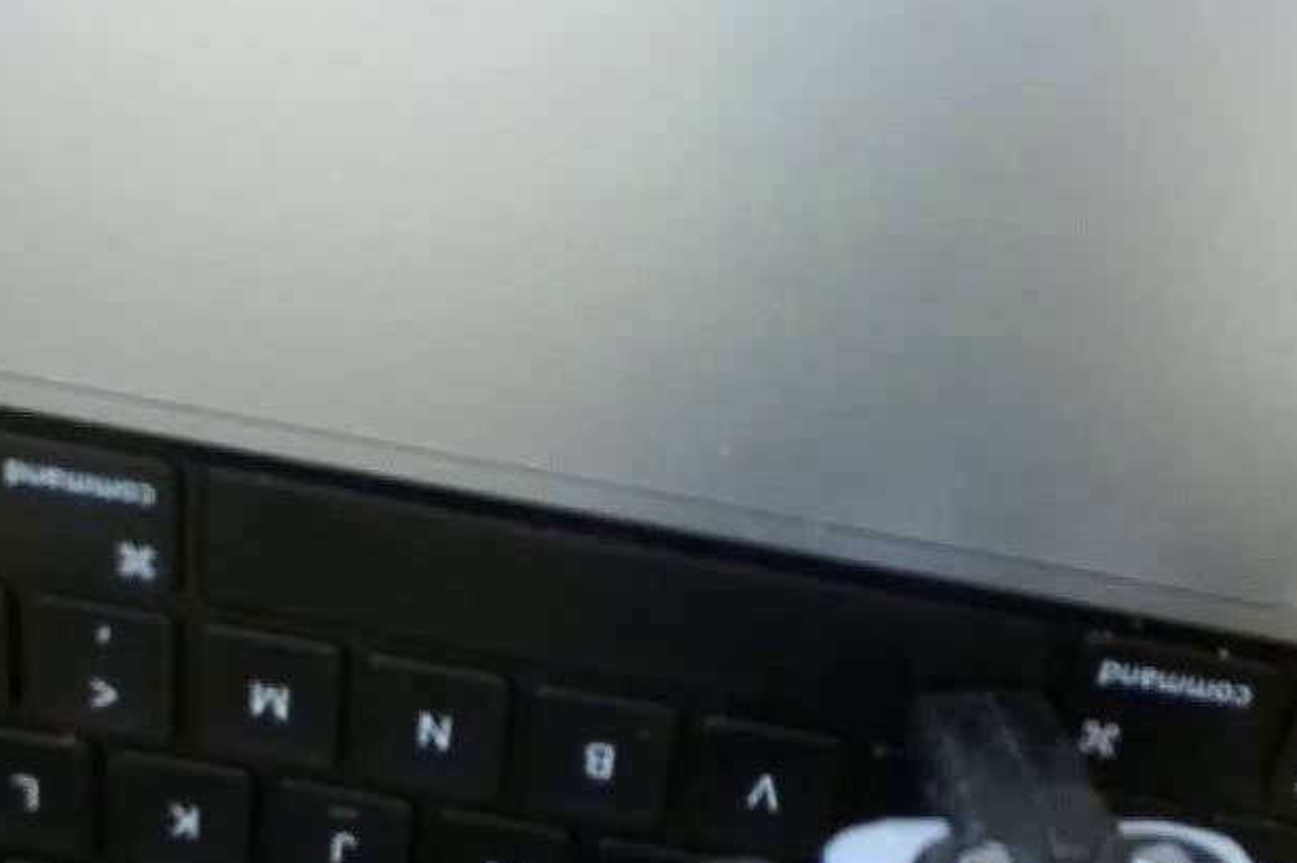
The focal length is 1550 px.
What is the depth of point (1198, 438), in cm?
15.5
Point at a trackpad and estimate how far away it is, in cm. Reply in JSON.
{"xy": [857, 197], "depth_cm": 14.7}
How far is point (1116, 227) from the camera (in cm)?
14.6
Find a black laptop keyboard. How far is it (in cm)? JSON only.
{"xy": [1, 768], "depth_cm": 18.4}
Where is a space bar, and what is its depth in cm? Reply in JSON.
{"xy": [546, 595], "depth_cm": 16.9}
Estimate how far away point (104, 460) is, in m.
0.165
